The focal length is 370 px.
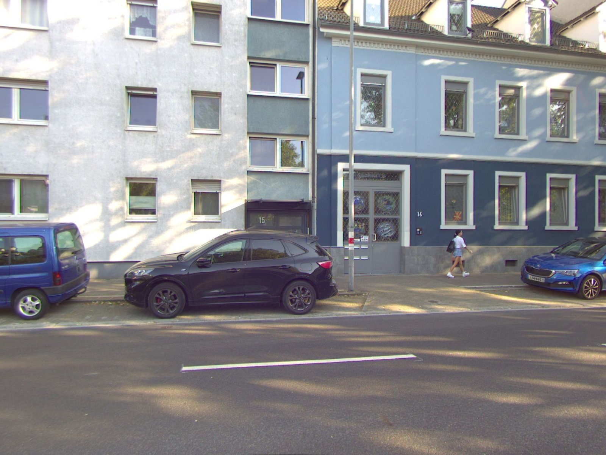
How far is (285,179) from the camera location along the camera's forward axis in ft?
41.7

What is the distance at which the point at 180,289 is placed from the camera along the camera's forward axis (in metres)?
7.49

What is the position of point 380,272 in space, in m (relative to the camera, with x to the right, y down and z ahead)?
(2.72, 1.52, 13.28)

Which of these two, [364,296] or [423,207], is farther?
[423,207]

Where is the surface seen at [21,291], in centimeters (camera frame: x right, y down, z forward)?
(-540, 119, 692)

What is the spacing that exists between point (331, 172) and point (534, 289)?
688 centimetres

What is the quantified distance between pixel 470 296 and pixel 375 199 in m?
5.14

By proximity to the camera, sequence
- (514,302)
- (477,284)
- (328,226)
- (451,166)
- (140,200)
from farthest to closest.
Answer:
1. (451,166)
2. (328,226)
3. (140,200)
4. (477,284)
5. (514,302)

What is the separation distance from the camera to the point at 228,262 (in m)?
7.38

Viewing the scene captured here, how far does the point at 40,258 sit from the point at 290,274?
15.9ft

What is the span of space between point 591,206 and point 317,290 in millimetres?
13838

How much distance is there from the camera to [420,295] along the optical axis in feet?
31.1

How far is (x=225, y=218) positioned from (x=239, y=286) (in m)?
5.06

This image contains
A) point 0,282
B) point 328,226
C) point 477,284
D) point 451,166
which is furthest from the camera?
point 451,166

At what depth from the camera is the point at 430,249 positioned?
13796mm

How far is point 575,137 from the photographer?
50.3 ft

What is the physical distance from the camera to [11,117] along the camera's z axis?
36.0 feet

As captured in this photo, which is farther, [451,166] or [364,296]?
[451,166]

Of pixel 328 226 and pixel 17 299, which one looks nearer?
pixel 17 299

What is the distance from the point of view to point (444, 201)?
14.3 meters

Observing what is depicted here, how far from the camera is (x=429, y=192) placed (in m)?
13.9

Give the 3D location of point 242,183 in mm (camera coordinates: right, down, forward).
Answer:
(-2017, -1389, 12287)

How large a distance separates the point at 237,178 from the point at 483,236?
9446mm
